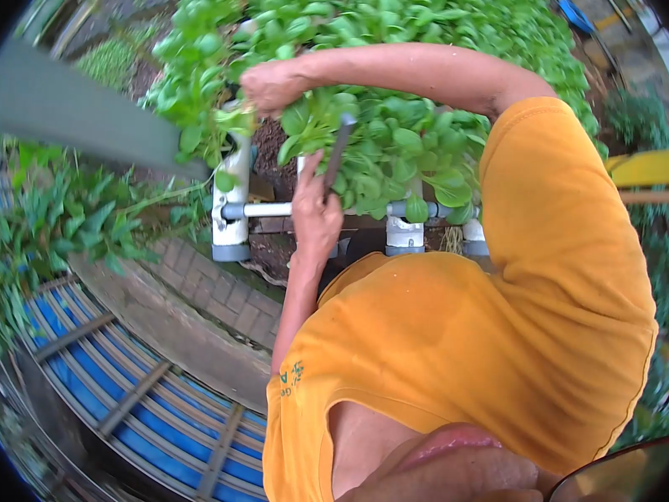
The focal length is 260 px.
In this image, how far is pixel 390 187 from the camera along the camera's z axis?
0.396 metres

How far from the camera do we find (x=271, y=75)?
0.229 m

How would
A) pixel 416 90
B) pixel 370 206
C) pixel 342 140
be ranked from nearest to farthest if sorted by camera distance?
1. pixel 416 90
2. pixel 342 140
3. pixel 370 206

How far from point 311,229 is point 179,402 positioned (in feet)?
5.335

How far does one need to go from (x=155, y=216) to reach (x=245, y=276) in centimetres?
112.5

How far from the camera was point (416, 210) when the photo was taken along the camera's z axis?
41.7 cm

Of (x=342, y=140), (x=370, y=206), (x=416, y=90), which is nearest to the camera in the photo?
(x=416, y=90)

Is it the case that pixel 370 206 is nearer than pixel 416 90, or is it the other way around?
pixel 416 90

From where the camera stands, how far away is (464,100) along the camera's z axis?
181 mm

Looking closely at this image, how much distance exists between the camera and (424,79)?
0.177 meters

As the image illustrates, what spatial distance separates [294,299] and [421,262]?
194mm

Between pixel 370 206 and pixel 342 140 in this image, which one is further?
pixel 370 206

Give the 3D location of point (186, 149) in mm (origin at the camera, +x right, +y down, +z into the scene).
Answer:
(-244, -164, 347)

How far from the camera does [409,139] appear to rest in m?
0.321

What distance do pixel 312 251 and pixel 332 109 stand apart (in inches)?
8.31

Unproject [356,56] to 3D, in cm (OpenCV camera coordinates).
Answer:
(1.9, -18.1, 18.9)

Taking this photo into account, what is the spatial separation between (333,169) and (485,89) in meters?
0.209

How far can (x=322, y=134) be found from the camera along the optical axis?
0.390m

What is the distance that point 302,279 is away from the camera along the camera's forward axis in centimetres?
36.1

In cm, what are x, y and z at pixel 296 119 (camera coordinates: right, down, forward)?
(-5.2, -17.5, 31.0)

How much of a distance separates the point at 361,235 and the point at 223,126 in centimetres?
49.4

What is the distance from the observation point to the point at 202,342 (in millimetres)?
1470
